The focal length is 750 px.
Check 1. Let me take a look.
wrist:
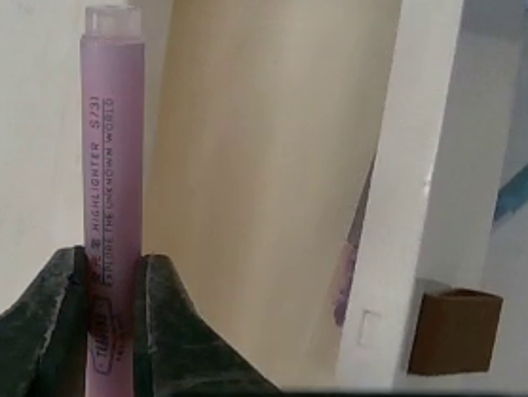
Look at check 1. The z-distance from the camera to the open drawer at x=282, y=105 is 10.2 inches.
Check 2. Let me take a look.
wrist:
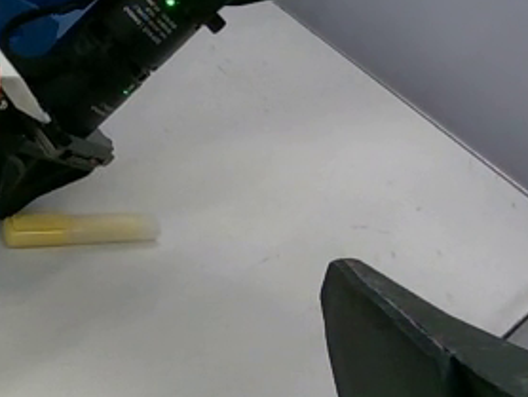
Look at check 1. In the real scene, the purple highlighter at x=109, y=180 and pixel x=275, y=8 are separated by 5.8 inches, point to point.
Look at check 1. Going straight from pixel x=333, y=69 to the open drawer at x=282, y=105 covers 0.8 inches.
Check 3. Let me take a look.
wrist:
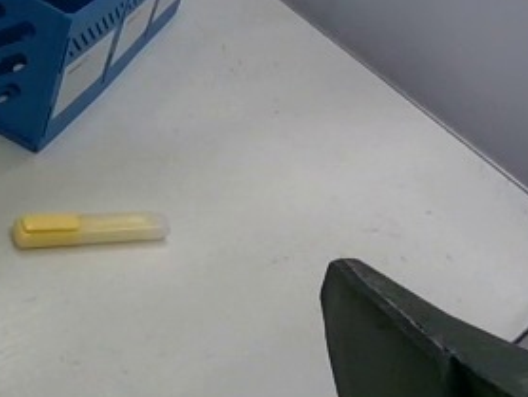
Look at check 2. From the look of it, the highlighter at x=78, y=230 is 20.7 inches from the camera.
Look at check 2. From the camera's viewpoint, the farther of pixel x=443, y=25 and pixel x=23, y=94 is pixel x=443, y=25.
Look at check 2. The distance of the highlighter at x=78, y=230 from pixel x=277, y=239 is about 6.8 inches.
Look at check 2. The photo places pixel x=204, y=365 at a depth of 19.7 inches.
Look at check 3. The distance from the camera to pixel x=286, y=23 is 35.8 inches.
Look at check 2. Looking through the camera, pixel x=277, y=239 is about 24.5 inches away.
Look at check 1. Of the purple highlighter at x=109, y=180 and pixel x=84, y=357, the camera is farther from the purple highlighter at x=109, y=180.
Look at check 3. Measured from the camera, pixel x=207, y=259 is 22.4 inches away.
